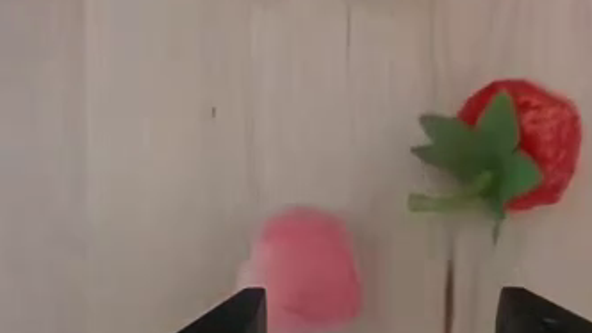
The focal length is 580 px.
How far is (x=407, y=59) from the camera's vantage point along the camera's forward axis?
0.156 m

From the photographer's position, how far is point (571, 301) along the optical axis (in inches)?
5.62

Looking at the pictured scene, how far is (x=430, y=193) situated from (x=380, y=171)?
0.56 inches

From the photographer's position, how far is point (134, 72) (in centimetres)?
15.8

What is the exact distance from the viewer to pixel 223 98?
0.156 m

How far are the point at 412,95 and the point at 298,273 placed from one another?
0.060m

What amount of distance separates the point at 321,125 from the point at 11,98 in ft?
0.271

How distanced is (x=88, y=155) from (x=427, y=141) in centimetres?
8.9

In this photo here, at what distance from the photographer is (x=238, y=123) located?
154 mm

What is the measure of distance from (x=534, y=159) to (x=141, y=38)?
0.105 meters

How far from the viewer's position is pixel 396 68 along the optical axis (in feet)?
0.511

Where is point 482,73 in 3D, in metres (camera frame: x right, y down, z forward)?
(0.050, -0.025, 0.155)

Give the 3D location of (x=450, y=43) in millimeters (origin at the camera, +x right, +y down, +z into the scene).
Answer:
(42, -33, 157)

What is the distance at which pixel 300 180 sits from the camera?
0.151 metres

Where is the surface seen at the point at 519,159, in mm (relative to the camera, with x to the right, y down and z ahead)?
(49, -1, 125)

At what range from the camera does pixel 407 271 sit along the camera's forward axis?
14.6 centimetres

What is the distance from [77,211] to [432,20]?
4.20 inches

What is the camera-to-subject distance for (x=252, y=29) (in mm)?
159
